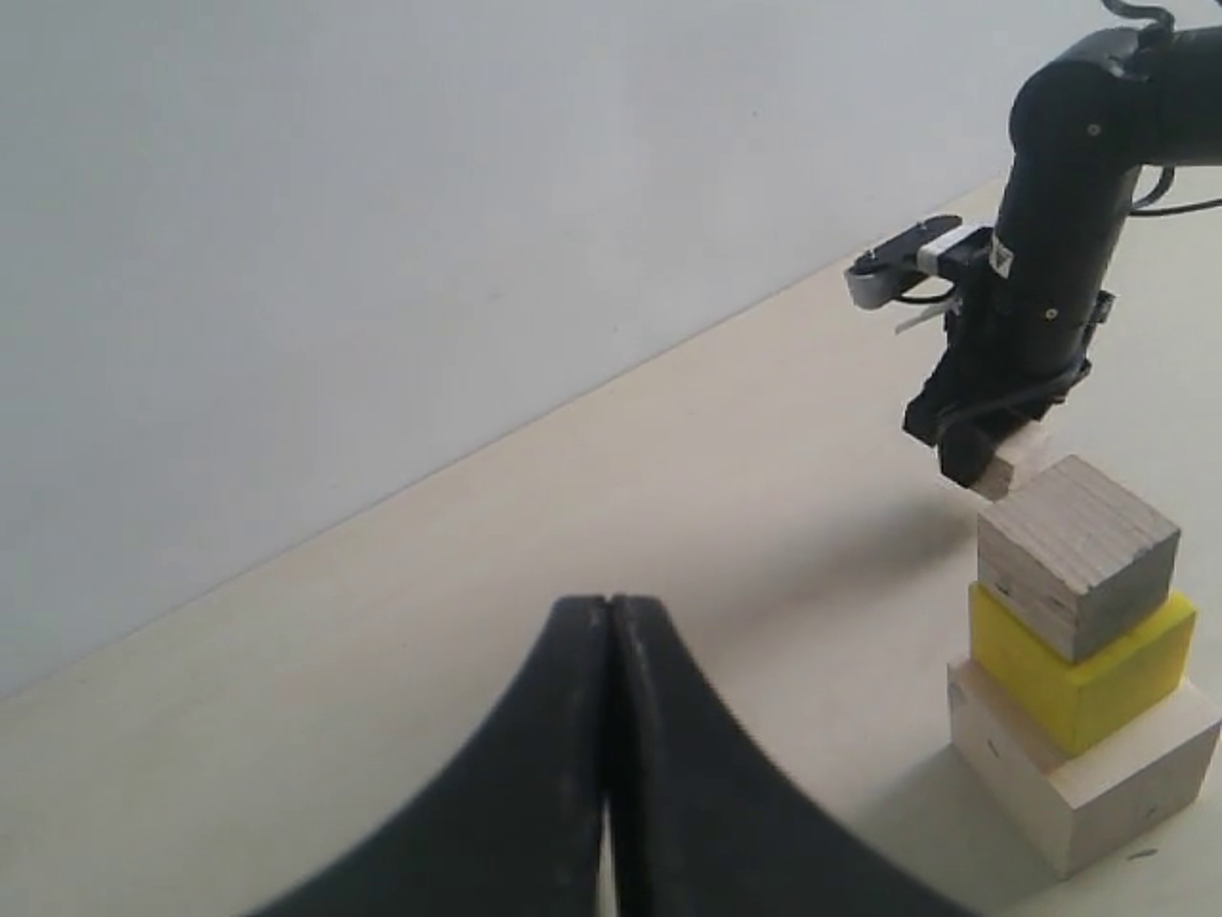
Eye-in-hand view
For someone being photographed and looking back at this camera, is the wood cube at column 1075, row 553 on their left or right?

left

Turn the image a quarter turn anticlockwise: which of the wood cube at column 1075, row 553 or the yellow cube at column 1079, row 702 is then nearer the left-hand edge?

the wood cube

If the robot shifts sideways to the camera's left, does it go away from or toward the wood cube at column 1075, row 553?

away from

